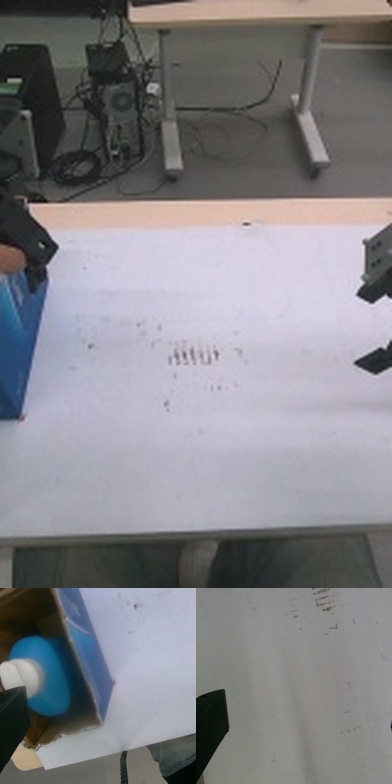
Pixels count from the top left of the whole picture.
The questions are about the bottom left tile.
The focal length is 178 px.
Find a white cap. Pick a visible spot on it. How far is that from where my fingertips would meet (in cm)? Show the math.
Where the fingertips would meet: at (113, 697), depth: about 11.4 cm
White cap: at (37, 680), depth: about 13.9 cm
Forward = object depth - fingertip depth = 13.9 - 11.4 = 2.5 cm
Right of the fingertips: about -5.7 cm
Down from the fingertips: about -1.2 cm
Total distance = sqrt(forward^2 + right^2 + down^2) = sqrt(2.5^2 + (-5.7)^2 + (-1.2)^2) = 6.3 cm
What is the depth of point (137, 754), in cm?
109.7
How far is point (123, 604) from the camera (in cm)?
29.6
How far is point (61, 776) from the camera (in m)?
1.210
